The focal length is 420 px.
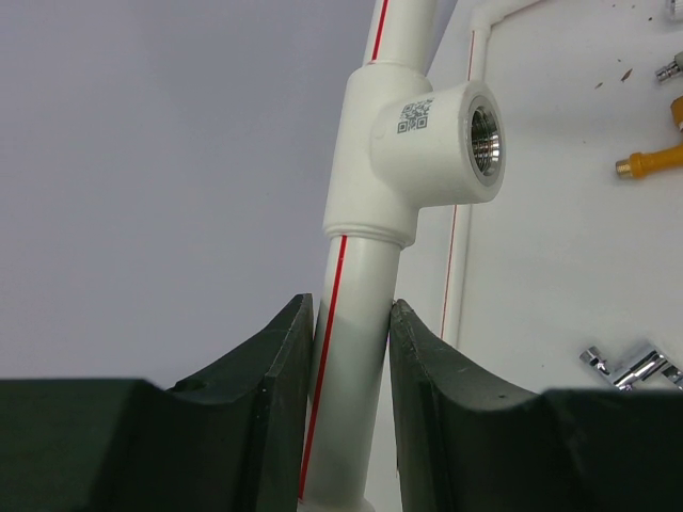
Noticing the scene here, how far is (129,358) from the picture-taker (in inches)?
21.34

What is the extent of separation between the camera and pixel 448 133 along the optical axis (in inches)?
4.74

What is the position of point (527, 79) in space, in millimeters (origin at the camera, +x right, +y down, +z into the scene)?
(245, -240, 560)

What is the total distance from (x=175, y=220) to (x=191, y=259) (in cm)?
5.8

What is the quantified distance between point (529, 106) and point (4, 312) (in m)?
0.670

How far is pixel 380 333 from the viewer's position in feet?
0.454

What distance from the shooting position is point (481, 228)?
54.8 centimetres

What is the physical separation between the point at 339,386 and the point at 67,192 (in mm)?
451

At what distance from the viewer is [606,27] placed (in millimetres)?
503

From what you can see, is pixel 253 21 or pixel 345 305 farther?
pixel 253 21

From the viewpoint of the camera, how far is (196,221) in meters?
0.547

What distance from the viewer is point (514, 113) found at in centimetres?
55.9

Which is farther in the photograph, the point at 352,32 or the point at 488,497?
the point at 352,32

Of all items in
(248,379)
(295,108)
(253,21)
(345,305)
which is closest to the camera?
(248,379)

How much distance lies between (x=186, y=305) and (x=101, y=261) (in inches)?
4.85

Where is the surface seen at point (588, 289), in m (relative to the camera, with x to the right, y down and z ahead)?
(0.256, 0.035, 0.439)

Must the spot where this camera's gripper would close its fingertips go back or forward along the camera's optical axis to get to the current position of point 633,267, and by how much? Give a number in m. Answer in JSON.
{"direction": "forward", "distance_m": 0.266}

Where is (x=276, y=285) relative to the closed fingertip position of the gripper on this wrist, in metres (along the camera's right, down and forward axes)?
(-0.111, 0.026, 0.504)

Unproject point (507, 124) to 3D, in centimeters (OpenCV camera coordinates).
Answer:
(21.8, -18.0, 56.4)

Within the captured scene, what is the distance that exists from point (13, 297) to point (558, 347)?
589 mm

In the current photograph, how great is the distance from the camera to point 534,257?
1.603 ft

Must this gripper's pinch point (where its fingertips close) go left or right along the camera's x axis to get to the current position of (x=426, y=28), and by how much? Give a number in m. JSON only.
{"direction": "right", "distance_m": 0.028}

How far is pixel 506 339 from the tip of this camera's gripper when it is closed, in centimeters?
39.3

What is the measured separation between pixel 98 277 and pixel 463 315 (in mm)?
450

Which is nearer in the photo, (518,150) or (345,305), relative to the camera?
(345,305)

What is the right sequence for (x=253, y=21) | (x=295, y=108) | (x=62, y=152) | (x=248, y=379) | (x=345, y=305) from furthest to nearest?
1. (x=295, y=108)
2. (x=253, y=21)
3. (x=62, y=152)
4. (x=345, y=305)
5. (x=248, y=379)

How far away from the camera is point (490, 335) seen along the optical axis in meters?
0.501
